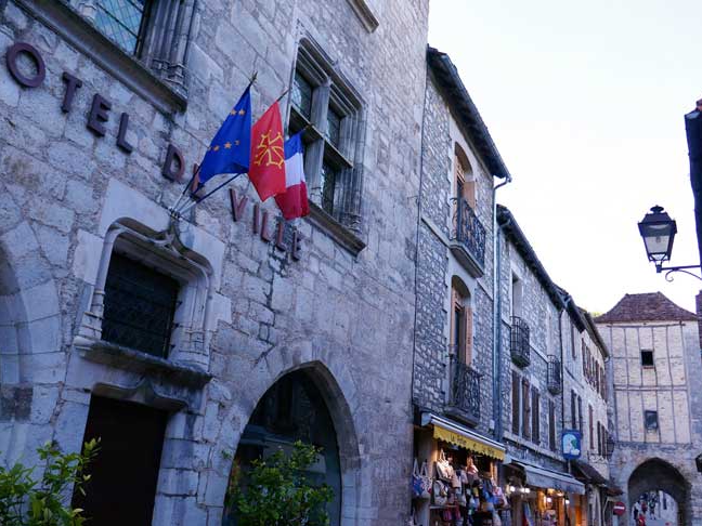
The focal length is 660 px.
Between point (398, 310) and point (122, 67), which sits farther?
point (398, 310)

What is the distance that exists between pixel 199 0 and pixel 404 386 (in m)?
4.99

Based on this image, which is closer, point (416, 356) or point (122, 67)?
point (122, 67)

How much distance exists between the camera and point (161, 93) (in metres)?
4.66

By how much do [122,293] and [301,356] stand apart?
6.64 ft

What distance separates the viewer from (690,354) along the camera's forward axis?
2906 centimetres

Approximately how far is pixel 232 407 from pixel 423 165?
555 centimetres

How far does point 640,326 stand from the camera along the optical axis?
30492 mm

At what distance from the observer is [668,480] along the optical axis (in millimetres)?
29742

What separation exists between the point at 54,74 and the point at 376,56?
5.09 m

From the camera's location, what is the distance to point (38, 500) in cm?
310

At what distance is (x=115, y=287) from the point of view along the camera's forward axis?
14.9 ft

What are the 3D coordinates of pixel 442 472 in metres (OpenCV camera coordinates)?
(1.21, 2.77, 8.83)

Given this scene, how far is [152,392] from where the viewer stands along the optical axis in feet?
14.5

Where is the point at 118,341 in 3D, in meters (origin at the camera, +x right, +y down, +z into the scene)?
(-1.60, 0.54, 4.50)

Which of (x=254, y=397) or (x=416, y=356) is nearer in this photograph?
(x=254, y=397)

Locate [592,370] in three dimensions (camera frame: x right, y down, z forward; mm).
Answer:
(9261, 4147, 25882)

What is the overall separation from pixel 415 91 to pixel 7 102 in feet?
22.0

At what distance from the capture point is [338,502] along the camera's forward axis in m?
6.95

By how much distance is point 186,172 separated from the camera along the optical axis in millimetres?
4908

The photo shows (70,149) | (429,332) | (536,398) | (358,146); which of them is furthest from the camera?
(536,398)

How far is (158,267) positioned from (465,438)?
5.60 meters

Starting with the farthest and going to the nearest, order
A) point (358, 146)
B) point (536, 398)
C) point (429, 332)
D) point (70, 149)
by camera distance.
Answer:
point (536, 398)
point (429, 332)
point (358, 146)
point (70, 149)
